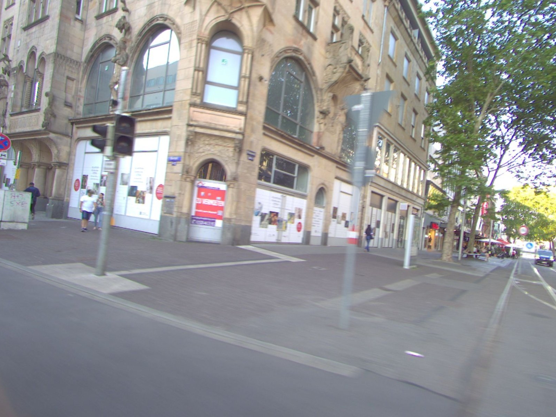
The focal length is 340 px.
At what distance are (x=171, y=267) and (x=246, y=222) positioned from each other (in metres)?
5.52

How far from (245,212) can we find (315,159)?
6164 mm

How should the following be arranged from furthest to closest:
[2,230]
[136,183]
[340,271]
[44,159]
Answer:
[44,159]
[136,183]
[2,230]
[340,271]

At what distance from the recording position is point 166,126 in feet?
48.7

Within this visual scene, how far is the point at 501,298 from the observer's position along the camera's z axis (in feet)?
33.7

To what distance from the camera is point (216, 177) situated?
2804 centimetres

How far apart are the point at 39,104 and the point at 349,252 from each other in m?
19.1

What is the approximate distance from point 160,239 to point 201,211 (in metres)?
1.89

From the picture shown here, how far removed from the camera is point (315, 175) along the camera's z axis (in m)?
18.7

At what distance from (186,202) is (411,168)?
2536 cm

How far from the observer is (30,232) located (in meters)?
13.8

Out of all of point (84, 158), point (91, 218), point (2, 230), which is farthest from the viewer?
point (84, 158)

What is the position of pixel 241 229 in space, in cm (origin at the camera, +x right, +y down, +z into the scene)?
(-145, 82, 1391)

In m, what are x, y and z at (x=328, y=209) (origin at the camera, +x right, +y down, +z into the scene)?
(3.00, 0.03, 20.09)

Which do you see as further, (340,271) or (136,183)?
(136,183)

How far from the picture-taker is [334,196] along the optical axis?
21.1 m

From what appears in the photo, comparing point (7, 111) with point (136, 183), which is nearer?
point (136, 183)

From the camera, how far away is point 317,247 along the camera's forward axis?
19.5 meters

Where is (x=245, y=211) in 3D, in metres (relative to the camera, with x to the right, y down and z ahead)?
(-1.29, 0.11, 14.05)

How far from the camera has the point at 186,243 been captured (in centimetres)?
1338

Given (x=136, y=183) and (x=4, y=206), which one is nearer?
(x=4, y=206)

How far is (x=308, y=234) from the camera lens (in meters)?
18.5

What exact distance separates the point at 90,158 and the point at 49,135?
8.10ft
